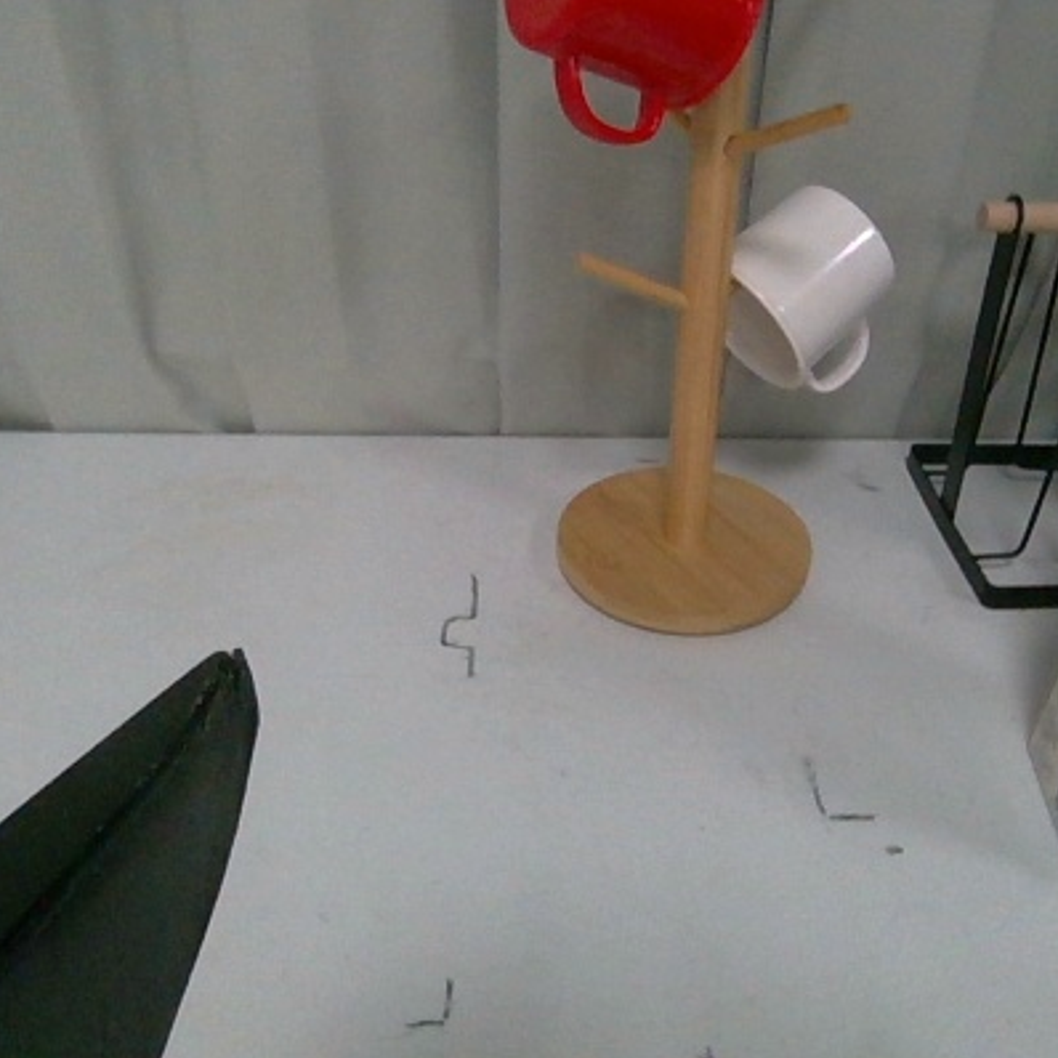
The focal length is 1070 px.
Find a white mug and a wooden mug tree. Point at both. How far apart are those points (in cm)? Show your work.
White mug: pixel (812, 264), depth: about 44.9 cm
Wooden mug tree: pixel (687, 548), depth: about 50.9 cm
Difference in the image plane: about 13.4 cm
Depth difference = 50.9 - 44.9 = 6.0 cm
Distance = sqrt(difference in the image plane^2 + depth difference^2) = sqrt(13.4^2 + 6.0^2) = 14.7 cm
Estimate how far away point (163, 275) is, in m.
0.543
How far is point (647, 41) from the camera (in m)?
0.351
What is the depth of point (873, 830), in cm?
38.8
